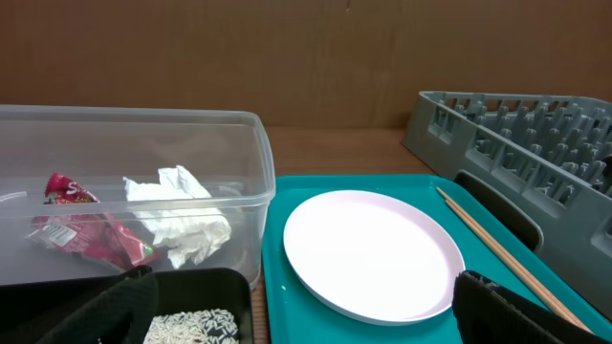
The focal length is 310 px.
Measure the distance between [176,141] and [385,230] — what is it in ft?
0.89

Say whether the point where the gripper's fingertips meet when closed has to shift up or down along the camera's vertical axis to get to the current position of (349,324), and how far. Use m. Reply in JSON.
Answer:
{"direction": "down", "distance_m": 0.096}

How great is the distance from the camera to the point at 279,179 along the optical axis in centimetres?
42.5

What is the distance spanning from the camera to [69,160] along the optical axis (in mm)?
357

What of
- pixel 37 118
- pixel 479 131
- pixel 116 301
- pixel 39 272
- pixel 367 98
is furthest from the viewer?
pixel 367 98

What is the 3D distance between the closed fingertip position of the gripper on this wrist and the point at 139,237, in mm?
182

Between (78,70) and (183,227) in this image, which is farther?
(78,70)

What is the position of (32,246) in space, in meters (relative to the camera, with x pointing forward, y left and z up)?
(0.212, 0.189, -0.050)

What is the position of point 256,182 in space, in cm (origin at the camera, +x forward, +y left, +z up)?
(32.3, 5.2, -0.9)

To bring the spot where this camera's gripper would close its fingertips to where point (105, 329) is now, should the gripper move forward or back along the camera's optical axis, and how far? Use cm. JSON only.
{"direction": "back", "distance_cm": 2.3}

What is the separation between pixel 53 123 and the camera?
13.11 inches

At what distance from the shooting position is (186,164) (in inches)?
15.41

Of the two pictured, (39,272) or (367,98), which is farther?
(367,98)

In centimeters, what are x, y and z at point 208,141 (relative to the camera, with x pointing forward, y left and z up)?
(38.0, 12.0, 3.9)

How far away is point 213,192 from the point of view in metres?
0.40

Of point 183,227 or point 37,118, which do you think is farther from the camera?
point 37,118

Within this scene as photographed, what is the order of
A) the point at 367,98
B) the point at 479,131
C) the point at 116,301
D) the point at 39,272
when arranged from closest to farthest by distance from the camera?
the point at 116,301
the point at 39,272
the point at 479,131
the point at 367,98

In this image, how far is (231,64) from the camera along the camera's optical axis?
54.8 cm

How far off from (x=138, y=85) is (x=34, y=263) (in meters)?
0.40

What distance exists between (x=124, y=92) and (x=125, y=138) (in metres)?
0.23

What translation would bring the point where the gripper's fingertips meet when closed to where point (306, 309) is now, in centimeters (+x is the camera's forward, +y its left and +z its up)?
(17.8, 0.0, -8.6)

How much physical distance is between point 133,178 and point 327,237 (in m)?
0.25

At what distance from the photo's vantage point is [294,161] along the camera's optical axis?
51.0 centimetres

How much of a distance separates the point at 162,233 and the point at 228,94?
39.1 cm

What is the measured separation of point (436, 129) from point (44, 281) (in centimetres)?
54.1

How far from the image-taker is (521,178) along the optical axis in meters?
0.40

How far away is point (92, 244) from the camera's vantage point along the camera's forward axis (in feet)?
0.73
